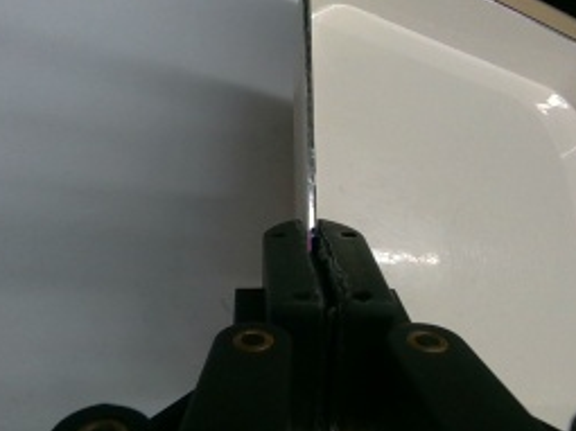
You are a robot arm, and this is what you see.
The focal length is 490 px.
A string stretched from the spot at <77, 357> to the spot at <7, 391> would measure 1.8 cm.
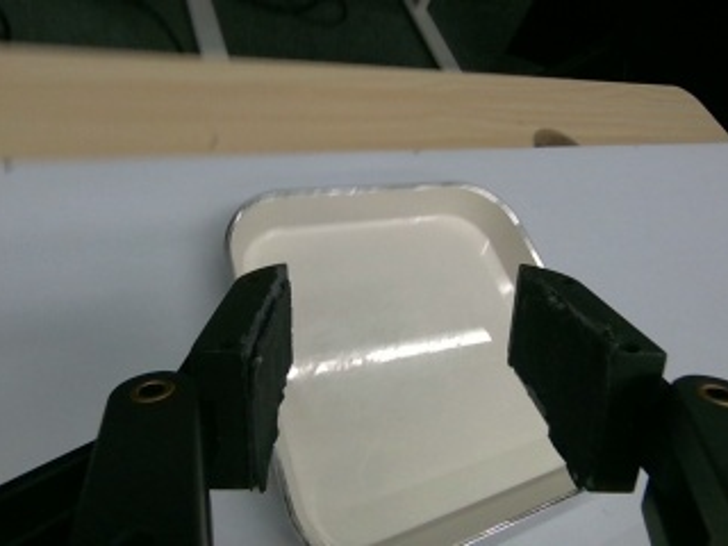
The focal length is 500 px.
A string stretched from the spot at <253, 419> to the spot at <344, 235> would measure 18.5 cm.
